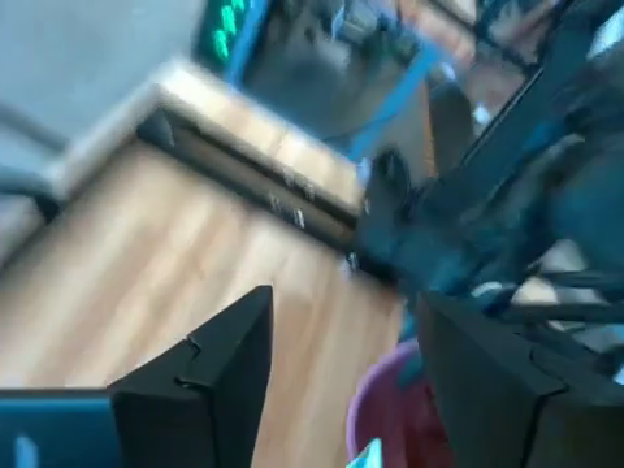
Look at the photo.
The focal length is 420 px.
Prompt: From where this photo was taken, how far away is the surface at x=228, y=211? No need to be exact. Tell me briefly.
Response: The camera is 53 centimetres from the surface at x=228, y=211.

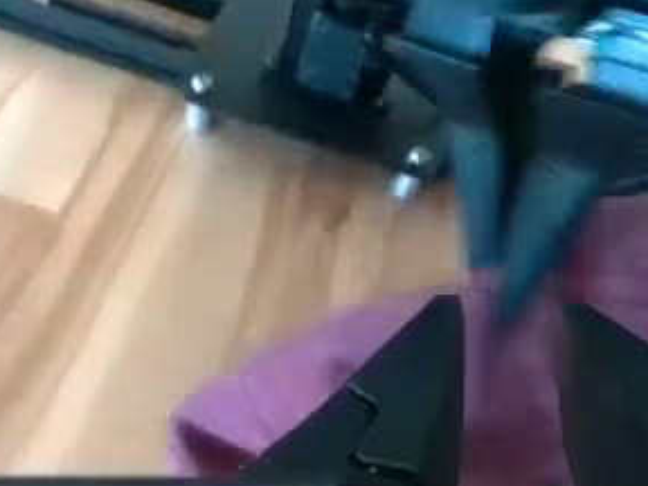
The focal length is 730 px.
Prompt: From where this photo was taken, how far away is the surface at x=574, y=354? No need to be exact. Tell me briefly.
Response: The camera is 9 centimetres from the surface at x=574, y=354.

